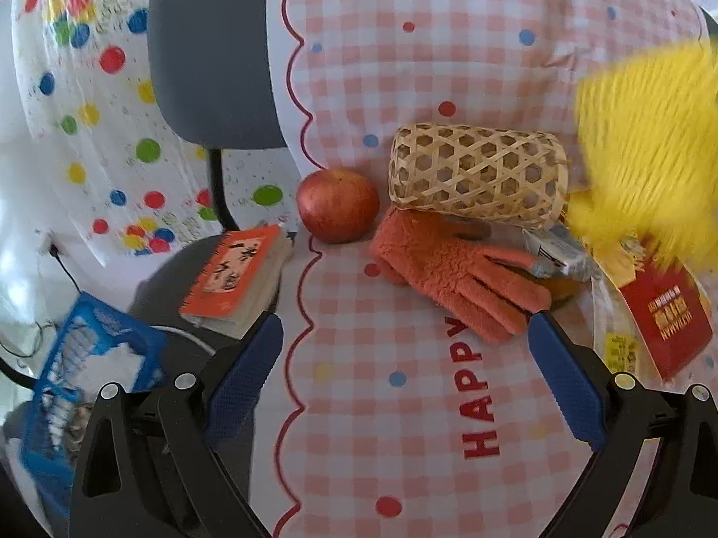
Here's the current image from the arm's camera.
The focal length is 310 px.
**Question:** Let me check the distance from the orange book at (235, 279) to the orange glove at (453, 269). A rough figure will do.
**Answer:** Estimated: 17 centimeters.

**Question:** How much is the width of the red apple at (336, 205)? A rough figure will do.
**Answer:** Just about 8 centimeters.

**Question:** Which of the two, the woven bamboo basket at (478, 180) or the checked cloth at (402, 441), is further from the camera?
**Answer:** The more distant is the woven bamboo basket.

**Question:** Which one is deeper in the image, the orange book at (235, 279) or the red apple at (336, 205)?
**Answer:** The red apple is more distant.

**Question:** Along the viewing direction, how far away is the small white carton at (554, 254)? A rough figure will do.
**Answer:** 24 centimeters or so.

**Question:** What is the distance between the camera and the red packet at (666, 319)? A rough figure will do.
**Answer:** Maybe 17 centimeters.

